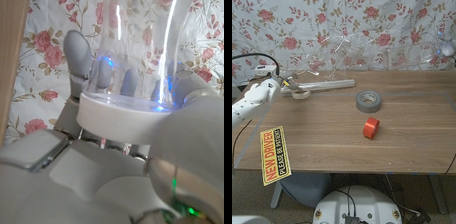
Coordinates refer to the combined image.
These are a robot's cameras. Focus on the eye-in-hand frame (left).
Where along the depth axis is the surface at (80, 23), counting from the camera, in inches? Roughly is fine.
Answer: 17 in
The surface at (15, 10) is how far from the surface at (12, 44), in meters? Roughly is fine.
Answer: 0.07 m
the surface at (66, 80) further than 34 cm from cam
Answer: yes
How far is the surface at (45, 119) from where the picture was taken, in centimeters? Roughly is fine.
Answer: 43 cm
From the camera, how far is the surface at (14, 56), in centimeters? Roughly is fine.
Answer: 39 cm
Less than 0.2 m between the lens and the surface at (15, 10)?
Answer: no
